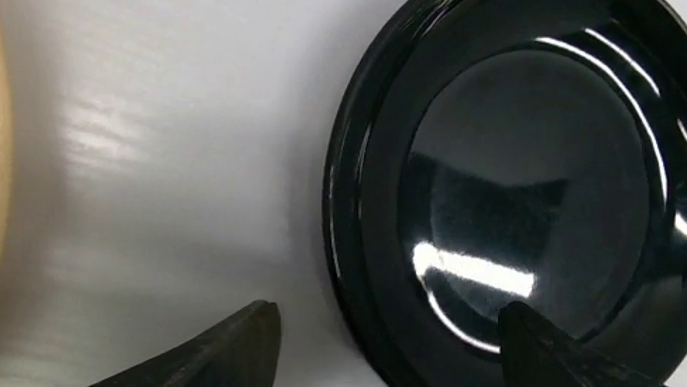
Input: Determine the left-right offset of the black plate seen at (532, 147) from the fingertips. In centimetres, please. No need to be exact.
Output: Right by 4 cm
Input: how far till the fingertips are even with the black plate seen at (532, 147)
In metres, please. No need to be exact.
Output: 0.05 m
